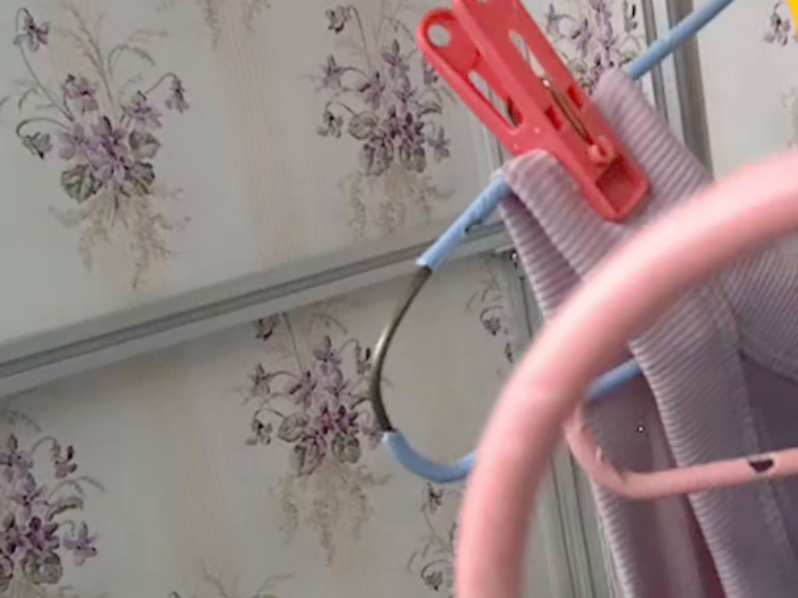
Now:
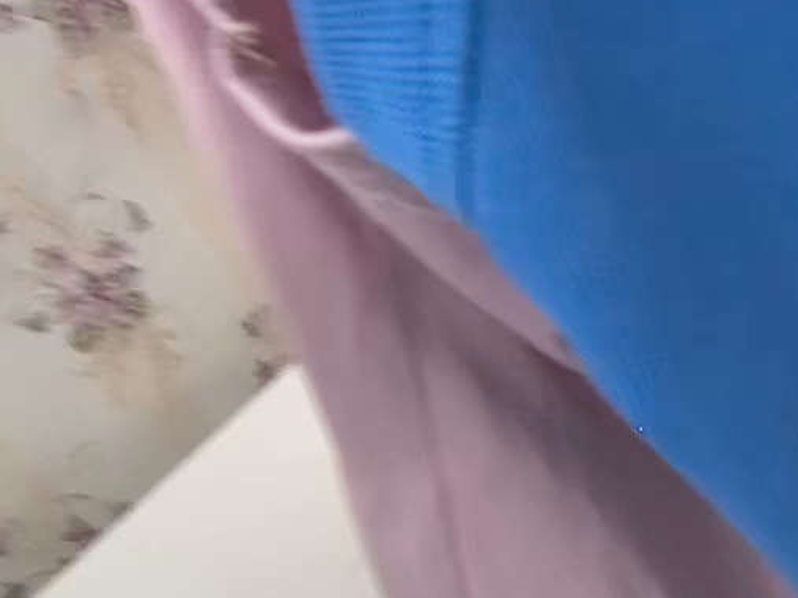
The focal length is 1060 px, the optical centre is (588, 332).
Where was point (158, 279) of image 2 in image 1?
out of view
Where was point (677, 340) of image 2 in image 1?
out of view
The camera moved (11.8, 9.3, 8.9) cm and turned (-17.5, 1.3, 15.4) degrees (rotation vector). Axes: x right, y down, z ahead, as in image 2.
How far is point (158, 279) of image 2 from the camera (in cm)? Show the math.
In image 1: out of view, so can't triangulate
Depth: about 80.2 cm
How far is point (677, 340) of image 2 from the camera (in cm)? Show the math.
In image 1: out of view, so can't triangulate
Depth: about 16.9 cm
